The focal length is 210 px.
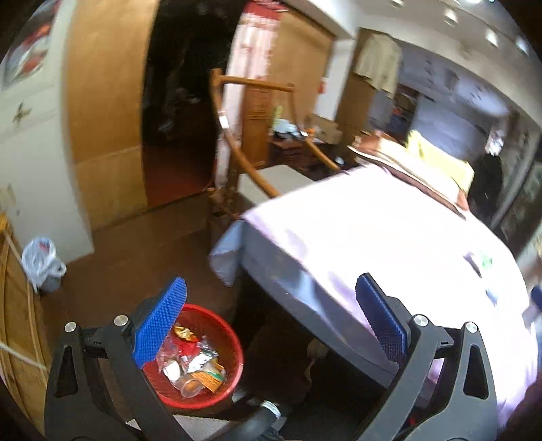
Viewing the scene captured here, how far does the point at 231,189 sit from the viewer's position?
81.4 centimetres

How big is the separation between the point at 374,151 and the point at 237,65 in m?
1.308

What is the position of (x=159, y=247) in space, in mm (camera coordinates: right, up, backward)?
(-690, -183, -1141)

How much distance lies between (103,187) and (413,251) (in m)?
1.656

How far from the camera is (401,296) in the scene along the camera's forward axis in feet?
0.772

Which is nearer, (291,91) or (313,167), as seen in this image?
(291,91)

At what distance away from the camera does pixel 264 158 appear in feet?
3.606

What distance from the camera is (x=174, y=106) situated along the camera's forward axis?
277.9 centimetres

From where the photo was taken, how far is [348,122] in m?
2.249

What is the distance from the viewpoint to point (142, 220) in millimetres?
1294

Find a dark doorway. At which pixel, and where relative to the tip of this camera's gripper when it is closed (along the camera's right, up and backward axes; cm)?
(179, 112), offset (-147.8, 171.7, -267.0)

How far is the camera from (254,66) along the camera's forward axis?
141.9 centimetres

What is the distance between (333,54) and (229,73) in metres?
1.571

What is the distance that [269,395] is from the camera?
0.616m

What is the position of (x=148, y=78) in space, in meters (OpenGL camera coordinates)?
(-1.942, 2.185, -2.302)

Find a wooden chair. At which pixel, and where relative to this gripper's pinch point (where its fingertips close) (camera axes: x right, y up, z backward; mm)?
[244,163], offset (-95, 226, -579)

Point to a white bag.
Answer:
[42,265]

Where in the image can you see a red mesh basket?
(216, 343)

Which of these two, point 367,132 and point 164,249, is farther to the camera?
point 367,132

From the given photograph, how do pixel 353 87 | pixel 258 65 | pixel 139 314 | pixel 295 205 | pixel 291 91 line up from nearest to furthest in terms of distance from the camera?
pixel 139 314
pixel 295 205
pixel 291 91
pixel 258 65
pixel 353 87

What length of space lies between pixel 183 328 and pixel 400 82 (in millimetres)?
5854
